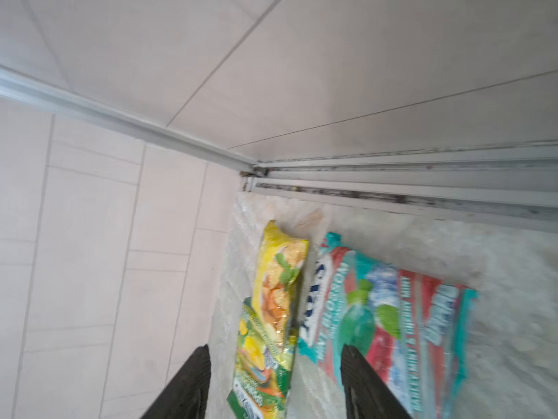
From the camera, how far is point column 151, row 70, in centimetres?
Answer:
22.6 cm
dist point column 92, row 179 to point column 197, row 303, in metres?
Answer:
0.320 m
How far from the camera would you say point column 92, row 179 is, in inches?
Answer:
16.3 in
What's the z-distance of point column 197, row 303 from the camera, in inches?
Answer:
21.4 in
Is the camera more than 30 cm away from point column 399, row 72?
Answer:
no
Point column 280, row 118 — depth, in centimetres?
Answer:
28.3 cm
